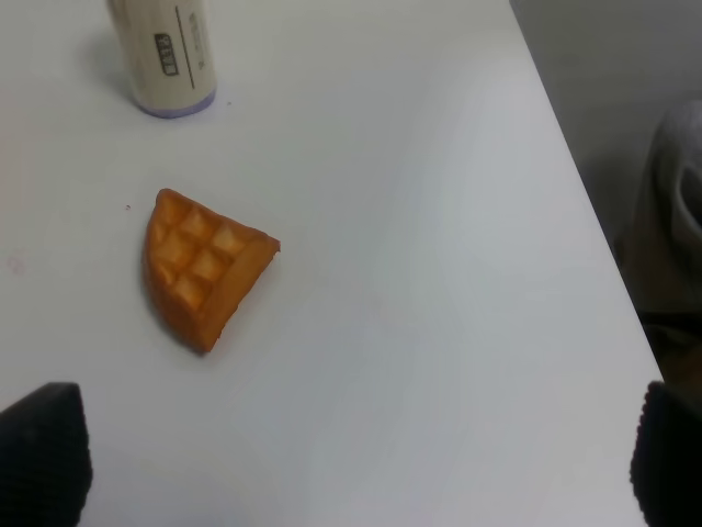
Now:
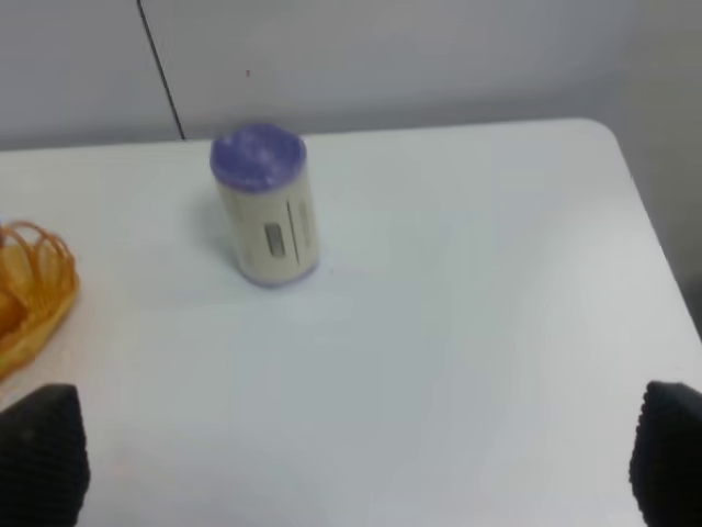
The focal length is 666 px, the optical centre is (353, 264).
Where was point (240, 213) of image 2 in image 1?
[128, 19]
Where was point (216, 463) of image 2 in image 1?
[113, 262]
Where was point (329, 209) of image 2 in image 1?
[225, 49]
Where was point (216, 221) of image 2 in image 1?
[109, 59]
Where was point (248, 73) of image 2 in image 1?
out of view
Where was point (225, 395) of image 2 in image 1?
[121, 207]
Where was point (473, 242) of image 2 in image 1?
[366, 77]
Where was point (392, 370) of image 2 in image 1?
[286, 183]
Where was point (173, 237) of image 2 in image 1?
[64, 73]
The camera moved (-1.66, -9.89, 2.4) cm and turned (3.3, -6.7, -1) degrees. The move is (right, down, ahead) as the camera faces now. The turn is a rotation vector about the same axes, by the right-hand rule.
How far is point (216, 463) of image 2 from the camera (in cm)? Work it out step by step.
Match in image 1: (113, 262)
Lens distortion: small
Without the rotation = (113, 262) rotated by (-3.3, 6.7, 1) degrees = (197, 296)
Parallax in y = 296 - 463 = -167 px
Pixels from centre = 296 - 264 = 32 px
Depth = (focal length · move down - pixels from centre · move ahead) / parallax = (666 · (-9.89) - 32 · 2.4) / (-167) = (-6586.74 - 76.8) / (-167) = -6663.54 / (-167) = 39.9 cm
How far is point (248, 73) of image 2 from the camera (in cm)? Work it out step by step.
Match in image 1: out of view, so can't triangulate
Depth ≈ 59.0 cm
